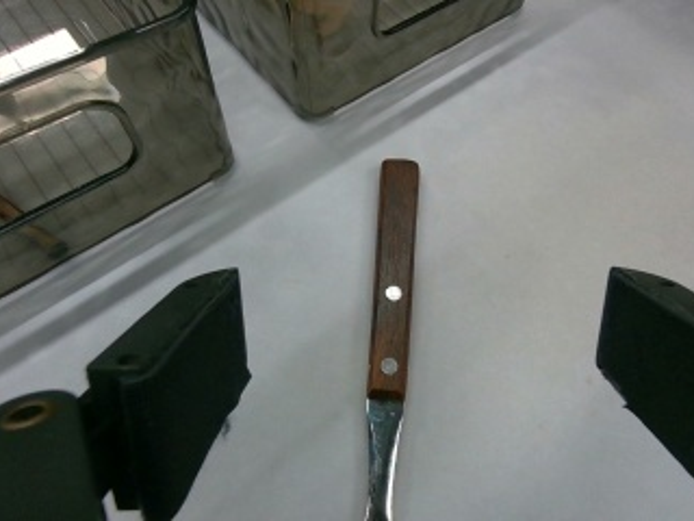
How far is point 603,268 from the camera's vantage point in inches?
7.34

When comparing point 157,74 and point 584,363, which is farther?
point 584,363

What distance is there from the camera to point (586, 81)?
233 millimetres

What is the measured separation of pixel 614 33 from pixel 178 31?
9.18 inches

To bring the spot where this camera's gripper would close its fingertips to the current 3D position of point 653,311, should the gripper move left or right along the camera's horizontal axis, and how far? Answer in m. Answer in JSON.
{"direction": "right", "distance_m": 0.034}

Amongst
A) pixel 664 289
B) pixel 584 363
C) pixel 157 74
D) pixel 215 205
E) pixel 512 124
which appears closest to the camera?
pixel 664 289

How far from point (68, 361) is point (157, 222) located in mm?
59

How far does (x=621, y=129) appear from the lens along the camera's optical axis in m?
0.219

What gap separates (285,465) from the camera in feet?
0.507

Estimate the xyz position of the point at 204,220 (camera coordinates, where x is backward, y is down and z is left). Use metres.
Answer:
(-0.194, -0.016, 0.057)

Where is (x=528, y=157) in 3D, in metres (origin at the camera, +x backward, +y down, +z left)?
(-0.211, -0.047, -0.083)

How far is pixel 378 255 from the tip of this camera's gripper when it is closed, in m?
0.068

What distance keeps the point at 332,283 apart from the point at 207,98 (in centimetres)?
7.9

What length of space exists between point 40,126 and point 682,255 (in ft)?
0.773

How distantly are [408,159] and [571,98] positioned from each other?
0.308 feet

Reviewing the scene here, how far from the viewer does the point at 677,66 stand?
0.785 feet

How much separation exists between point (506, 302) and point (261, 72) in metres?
0.152

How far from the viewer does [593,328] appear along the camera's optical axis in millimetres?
175

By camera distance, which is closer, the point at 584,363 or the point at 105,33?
the point at 584,363

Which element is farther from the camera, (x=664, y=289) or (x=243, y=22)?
(x=243, y=22)

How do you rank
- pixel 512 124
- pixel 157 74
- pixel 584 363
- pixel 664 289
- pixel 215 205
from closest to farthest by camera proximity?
pixel 664 289 → pixel 157 74 → pixel 584 363 → pixel 215 205 → pixel 512 124

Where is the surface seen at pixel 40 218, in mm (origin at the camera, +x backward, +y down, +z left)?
(-159, -14, 98)

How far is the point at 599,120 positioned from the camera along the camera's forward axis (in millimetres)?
221

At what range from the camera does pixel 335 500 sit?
0.150 meters

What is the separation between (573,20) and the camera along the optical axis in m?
0.253

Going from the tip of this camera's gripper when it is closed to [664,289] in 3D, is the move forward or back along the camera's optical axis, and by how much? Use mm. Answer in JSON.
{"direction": "back", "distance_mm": 32}

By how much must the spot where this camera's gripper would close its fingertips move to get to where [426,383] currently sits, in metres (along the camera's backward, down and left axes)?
(-0.054, 0.036, -0.009)
